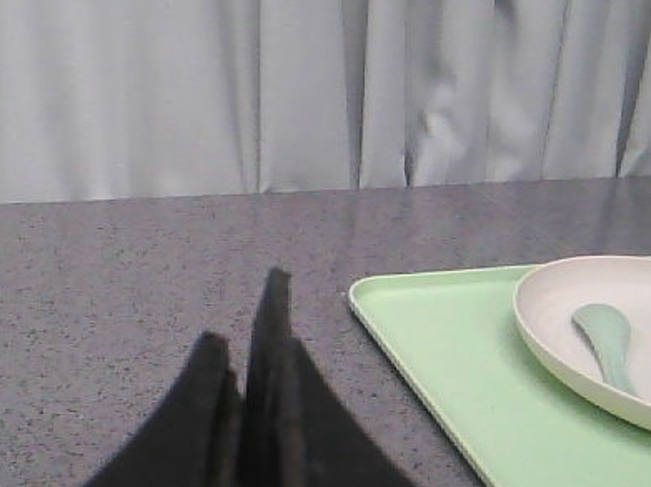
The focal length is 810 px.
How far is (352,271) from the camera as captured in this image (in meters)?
0.66

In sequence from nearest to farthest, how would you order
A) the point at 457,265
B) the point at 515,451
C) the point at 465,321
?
the point at 515,451 < the point at 465,321 < the point at 457,265

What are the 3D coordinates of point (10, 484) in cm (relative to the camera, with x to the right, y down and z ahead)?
(-15.6, 12.0, 40.1)

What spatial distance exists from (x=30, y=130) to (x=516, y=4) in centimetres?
49.7

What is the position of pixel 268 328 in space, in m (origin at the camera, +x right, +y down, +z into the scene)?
(-0.008, 0.012, 0.120)

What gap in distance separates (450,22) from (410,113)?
0.326ft

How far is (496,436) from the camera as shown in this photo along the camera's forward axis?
0.47 m

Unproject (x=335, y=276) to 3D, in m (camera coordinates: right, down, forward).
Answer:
(0.008, 0.026, 0.652)

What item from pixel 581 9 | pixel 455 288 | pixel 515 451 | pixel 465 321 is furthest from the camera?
pixel 581 9

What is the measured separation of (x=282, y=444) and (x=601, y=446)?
1.377 ft

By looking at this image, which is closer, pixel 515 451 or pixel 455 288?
pixel 515 451

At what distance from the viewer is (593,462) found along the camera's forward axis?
0.46 meters

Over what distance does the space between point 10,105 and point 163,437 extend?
0.70 meters

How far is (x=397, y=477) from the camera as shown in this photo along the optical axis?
0.275 ft

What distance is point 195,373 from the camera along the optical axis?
10.8 cm

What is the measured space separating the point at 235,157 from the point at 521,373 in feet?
1.25

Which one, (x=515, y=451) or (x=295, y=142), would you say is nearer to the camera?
(x=515, y=451)

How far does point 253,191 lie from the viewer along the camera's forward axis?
2.703 feet

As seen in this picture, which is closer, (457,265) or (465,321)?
(465,321)

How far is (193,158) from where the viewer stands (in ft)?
2.59

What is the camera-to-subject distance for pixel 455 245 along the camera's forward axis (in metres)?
0.73

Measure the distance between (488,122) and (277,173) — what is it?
23.9cm

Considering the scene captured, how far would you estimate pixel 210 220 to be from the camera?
74.5 cm
